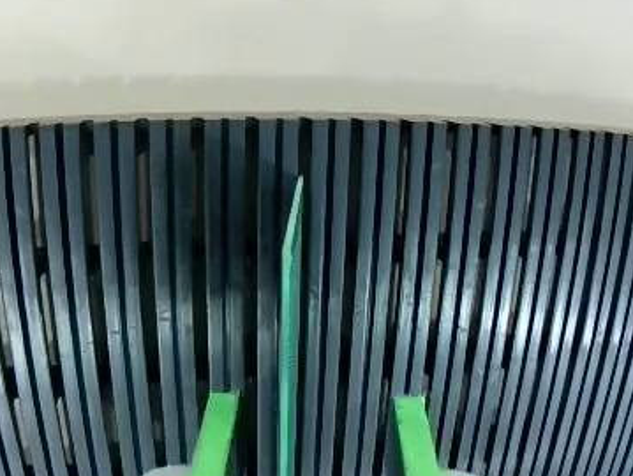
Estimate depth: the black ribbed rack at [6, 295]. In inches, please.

approx. 6.9 inches

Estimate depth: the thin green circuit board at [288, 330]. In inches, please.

approx. 7.6 inches

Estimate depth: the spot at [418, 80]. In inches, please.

approx. 8.3 inches

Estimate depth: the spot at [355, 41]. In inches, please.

approx. 8.0 inches

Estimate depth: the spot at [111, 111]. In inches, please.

approx. 7.5 inches

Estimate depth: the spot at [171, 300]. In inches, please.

approx. 7.5 inches

